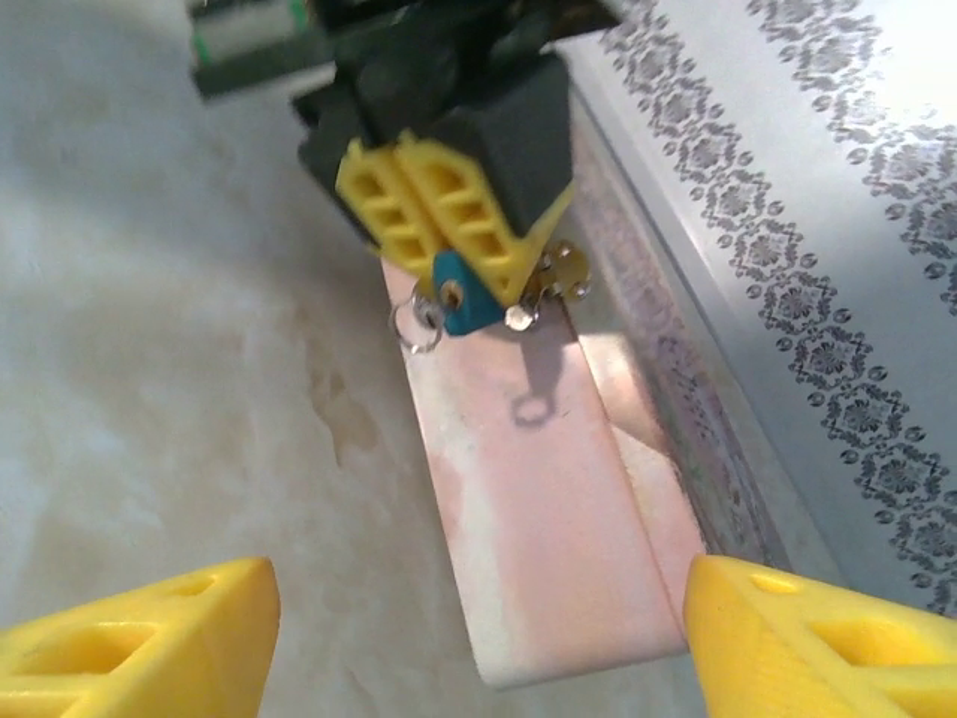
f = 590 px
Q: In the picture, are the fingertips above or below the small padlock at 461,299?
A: Below.
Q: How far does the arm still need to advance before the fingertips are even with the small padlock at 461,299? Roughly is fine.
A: About 0.09 m.
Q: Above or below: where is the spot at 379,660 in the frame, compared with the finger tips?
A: Below.
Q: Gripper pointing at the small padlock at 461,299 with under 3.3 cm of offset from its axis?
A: Yes.
